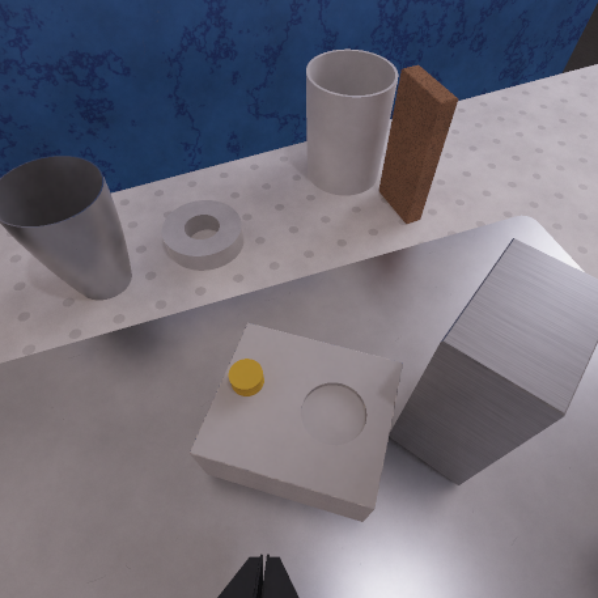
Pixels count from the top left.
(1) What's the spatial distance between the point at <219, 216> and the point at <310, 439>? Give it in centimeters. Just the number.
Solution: 24.0
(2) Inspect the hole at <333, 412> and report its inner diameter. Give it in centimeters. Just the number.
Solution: 4.0
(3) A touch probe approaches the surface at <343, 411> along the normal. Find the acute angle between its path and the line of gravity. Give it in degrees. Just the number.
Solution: 0
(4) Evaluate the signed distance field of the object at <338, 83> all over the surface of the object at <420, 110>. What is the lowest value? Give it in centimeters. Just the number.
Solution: 0.8
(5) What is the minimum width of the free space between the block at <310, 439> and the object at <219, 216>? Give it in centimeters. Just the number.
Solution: 10.2
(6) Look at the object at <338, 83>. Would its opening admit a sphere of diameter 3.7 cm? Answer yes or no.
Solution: yes
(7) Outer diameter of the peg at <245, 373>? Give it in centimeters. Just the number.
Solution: 2.1
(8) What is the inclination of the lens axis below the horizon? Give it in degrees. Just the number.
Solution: 53
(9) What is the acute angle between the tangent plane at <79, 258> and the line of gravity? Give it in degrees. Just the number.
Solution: 7
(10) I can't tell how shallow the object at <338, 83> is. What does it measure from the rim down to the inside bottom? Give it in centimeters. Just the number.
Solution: 10.0
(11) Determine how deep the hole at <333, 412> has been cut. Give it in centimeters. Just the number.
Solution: 0.4
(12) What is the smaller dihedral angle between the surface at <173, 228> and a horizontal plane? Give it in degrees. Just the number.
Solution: 0
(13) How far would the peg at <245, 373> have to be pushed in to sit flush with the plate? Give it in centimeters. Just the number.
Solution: 1.1
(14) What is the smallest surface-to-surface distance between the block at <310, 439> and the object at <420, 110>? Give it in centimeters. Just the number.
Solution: 18.6
